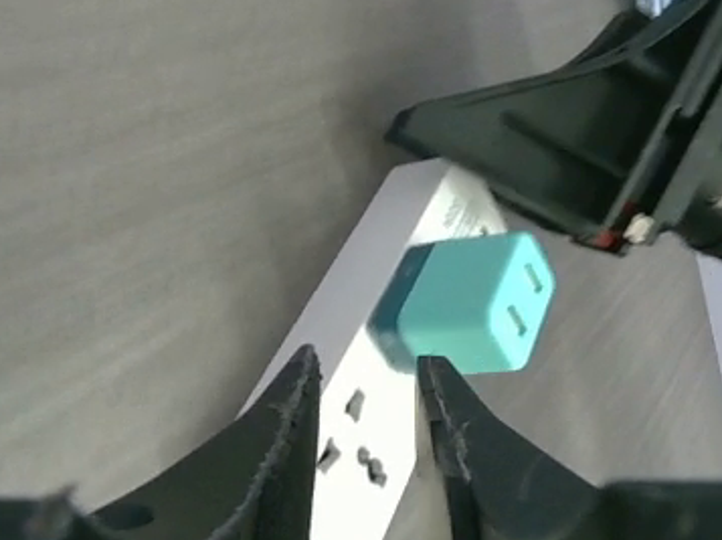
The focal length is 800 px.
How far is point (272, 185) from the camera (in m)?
0.265
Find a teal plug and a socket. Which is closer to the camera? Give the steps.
Teal plug: pixel (464, 300), depth ≈ 23.7 cm
Socket: pixel (423, 203), depth ≈ 28.8 cm
Compare the depths: 23.7 < 28.8
Answer: teal plug
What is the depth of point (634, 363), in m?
0.509
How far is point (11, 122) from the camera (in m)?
0.195
